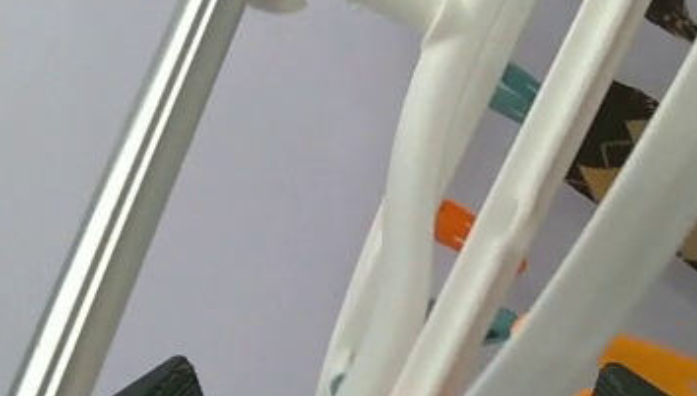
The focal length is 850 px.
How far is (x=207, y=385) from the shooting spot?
516mm

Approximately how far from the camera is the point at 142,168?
0.237m

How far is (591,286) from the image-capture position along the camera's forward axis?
0.170 metres

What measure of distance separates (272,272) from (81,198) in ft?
0.395

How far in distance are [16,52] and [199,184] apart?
0.129 metres

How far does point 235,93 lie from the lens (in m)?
0.530

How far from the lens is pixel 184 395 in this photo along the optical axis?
140 millimetres

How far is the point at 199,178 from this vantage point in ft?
1.719

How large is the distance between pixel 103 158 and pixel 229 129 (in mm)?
76

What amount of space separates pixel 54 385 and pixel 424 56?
0.159 metres

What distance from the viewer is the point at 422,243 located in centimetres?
28.5

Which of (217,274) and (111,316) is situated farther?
(217,274)

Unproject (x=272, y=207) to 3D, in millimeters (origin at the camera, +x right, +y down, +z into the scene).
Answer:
(-46, 7, 528)

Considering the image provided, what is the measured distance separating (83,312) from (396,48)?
0.359 metres

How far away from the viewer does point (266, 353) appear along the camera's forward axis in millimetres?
523

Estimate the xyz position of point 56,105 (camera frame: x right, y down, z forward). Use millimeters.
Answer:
(-171, -53, 517)

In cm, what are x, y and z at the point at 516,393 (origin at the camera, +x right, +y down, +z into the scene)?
(3.8, 4.4, 18.6)

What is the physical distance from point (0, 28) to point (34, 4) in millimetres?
24

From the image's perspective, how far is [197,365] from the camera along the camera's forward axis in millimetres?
516
